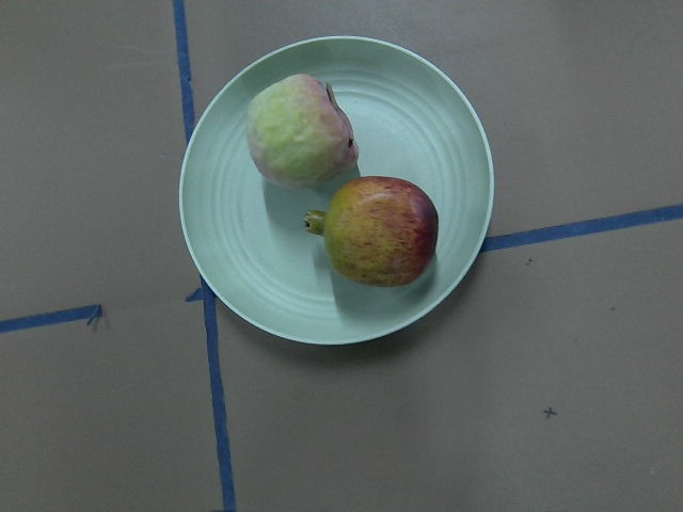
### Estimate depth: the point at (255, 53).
It's 16.1 in away.

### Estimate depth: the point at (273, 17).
It's 16.2 in away.

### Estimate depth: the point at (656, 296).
It's 13.6 in away.

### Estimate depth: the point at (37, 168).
It's 16.5 in away.

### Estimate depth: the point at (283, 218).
It's 15.0 in away.

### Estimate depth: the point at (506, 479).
It's 13.5 in away.

